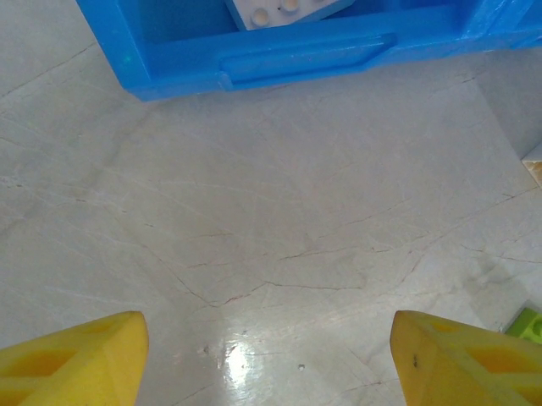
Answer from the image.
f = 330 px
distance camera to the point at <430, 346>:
2.9 in
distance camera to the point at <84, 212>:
7.2 in
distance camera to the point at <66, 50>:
6.8 in
